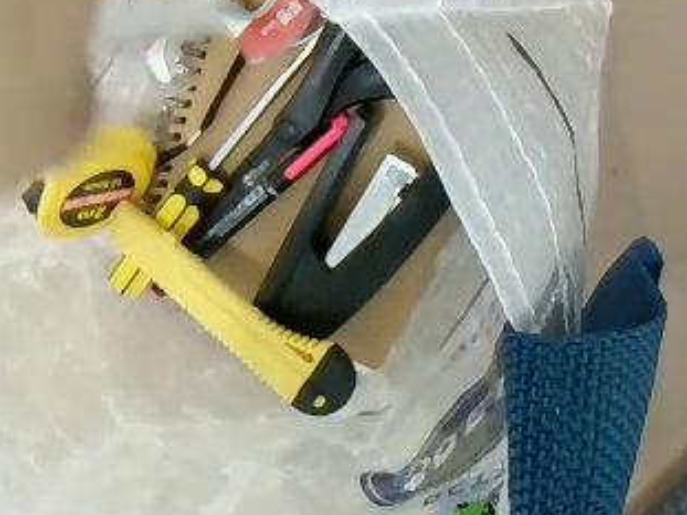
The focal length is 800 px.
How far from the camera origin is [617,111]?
0.340m

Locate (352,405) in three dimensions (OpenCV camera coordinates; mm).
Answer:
(3, 64, 341)

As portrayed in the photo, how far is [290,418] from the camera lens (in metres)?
0.333

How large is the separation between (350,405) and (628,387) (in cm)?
26.3

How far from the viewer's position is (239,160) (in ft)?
1.176

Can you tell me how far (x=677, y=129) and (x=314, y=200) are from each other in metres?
0.163

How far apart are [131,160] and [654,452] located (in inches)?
11.43

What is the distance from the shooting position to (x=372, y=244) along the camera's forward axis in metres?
0.336

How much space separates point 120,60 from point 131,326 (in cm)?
13.2

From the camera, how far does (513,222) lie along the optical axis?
0.300 ft

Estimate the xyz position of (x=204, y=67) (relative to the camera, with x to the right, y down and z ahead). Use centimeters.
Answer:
(-6.3, -8.7, 35.3)

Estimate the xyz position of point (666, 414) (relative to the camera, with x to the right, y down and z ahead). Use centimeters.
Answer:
(16.0, 7.6, 36.9)

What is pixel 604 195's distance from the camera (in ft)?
1.150

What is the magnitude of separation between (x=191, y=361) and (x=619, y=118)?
0.732ft

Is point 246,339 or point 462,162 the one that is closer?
point 462,162

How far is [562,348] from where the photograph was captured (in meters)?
0.082

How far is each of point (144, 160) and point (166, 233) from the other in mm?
35

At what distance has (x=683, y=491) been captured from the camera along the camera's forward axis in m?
0.365

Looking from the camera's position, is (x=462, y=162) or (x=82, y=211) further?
(x=82, y=211)

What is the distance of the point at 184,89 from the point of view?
0.361m
